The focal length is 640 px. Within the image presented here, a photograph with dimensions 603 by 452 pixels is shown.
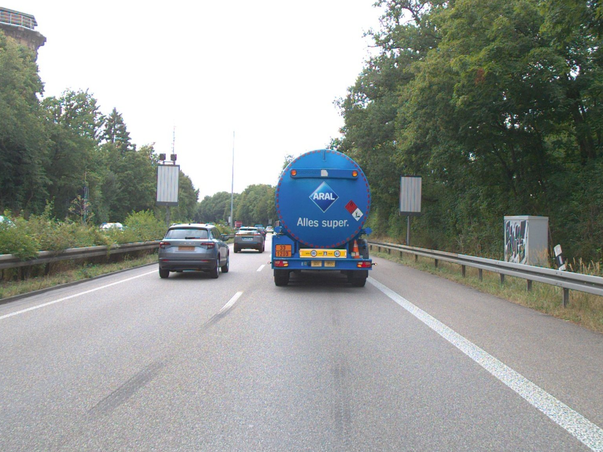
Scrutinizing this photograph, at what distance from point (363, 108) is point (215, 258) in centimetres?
2970

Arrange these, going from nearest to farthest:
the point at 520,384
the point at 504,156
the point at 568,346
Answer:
the point at 520,384 < the point at 568,346 < the point at 504,156

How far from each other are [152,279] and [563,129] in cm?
1557

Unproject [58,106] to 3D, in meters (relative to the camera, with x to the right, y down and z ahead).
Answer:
(-24.68, -11.62, 65.45)

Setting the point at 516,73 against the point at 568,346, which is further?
the point at 516,73

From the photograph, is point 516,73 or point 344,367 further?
point 516,73

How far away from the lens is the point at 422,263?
27.7m

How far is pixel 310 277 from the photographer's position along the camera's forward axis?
65.9 feet

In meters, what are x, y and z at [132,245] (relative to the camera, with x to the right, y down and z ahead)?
(-6.65, 0.73, 25.29)

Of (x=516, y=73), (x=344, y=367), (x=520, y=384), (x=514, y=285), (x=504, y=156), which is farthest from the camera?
(x=504, y=156)

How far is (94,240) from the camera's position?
835 inches

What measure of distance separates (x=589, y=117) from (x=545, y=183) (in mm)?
4181

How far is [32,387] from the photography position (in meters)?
5.94

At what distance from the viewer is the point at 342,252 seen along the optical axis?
14.8 m

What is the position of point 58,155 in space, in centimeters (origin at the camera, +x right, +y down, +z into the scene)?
(-2510, -700, 6669)

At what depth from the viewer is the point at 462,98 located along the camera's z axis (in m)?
19.3

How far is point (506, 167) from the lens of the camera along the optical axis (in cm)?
2531

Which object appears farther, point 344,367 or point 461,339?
point 461,339

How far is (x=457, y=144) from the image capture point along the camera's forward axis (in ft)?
73.5

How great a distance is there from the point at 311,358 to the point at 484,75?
1362 centimetres

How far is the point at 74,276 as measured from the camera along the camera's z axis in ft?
58.9

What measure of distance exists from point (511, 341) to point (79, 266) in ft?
49.8

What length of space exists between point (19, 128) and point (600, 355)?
5190 centimetres
